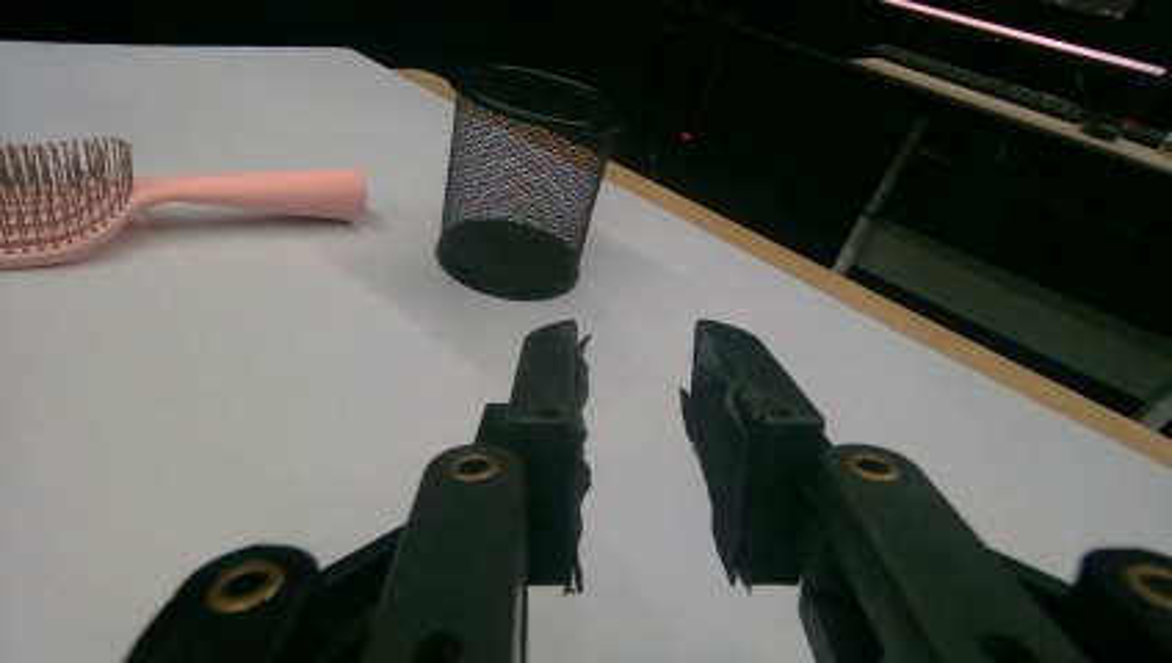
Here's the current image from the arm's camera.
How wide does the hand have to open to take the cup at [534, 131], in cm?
7.3 centimetres
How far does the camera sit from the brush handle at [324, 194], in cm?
32.4 centimetres
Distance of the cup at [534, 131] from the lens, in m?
0.270 metres
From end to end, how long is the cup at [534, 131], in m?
0.127 metres
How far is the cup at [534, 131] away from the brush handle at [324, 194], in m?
0.131 metres
